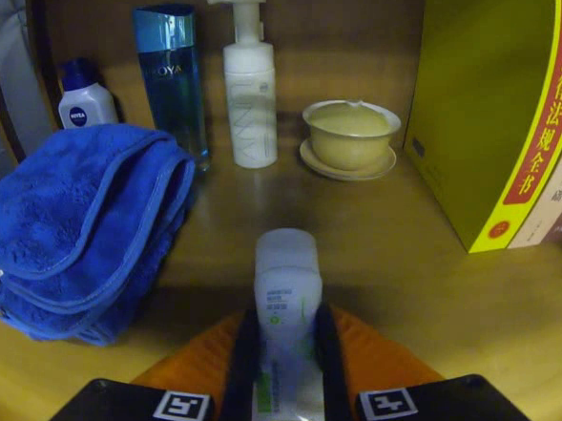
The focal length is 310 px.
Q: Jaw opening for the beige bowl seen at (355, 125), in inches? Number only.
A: 2.6
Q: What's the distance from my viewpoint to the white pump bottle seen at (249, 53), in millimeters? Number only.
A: 232
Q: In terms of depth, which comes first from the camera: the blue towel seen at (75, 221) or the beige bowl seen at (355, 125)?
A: blue towel
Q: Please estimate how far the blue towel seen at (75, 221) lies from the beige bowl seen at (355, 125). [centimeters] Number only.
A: 22.0
